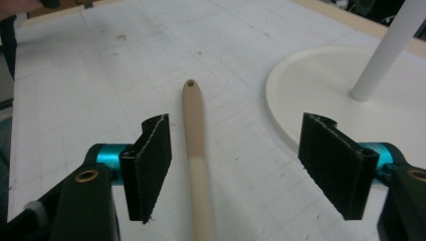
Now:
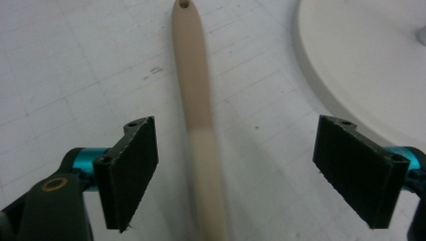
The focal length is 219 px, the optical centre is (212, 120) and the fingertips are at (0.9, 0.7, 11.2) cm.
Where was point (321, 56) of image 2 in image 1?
[280, 110]
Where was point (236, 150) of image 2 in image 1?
[221, 173]
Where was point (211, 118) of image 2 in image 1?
[205, 154]
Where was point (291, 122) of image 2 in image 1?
[261, 155]
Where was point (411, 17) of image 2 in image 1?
[347, 82]
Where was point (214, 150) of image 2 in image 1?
[206, 173]
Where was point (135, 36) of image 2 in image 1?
[159, 105]
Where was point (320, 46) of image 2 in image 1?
[279, 104]
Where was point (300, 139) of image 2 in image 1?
[267, 166]
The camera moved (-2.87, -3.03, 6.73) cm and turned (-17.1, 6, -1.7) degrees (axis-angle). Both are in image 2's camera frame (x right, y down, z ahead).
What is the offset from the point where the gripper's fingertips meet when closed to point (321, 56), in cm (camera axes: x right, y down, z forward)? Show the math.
Match in image 1: (280, 110)
Lens distortion: small
Corrected for the turn = (280, 110) rotated by (17.1, -6, 1.7) degrees = (260, 45)
Shift in x = 260 − 321 = -61 px
Pixels from centre = 260 − 212 = 48 px
Depth = (focal length × move right − pixels from centre × move ahead) / shift = (219 × (-2.87) − 48 × 6.73) / (-61) = (-628.53 − 323.04) / (-61) = -951.57 / (-61) = 15.6 cm
Right of the camera = (x − centre x) × depth / focal length = (321 − 212) × 15.6 / 219 = 7.8 cm
Down from the camera = (y − centre y) × depth / focal length = (56 − 120) × 15.6 / 219 = -4.6 cm
Offset = (right, down, depth) − fingertips = (7.8, -4.6, 15.6) − (0.9, 0.7, 11.2) = (6.9, -5.3, 4.4) cm
Between the fingers? no
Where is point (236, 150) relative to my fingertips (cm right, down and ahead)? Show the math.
Match in image 1: (221, 173)
Lens distortion: small
Corrected for the turn = (221, 173) rotated by (17.1, -6, 1.7) degrees = (197, 106)
Shift in y = 106 − 150 = -44 px
Pixels from centre = 106 − 120 = -14 px
Depth = (focal length × move down − pixels from centre × move ahead) / shift = (219 × (-3.03) − (-14) × 6.73) / (-44) = (-663.57 − (-94.22)) / (-44) = -569.35 / (-44) = 12.9 cm
Right of the camera = (x − centre x) × depth / focal length = (236 − 212) × 12.9 / 219 = 1.4 cm
Down from the camera = (y − centre y) × depth / focal length = (150 − 120) × 12.9 / 219 = 1.8 cm
Offset = (right, down, depth) − fingertips = (1.4, 1.8, 12.9) − (0.9, 0.7, 11.2) = (0.5, 1.1, 1.7) cm
Between the fingers? maybe
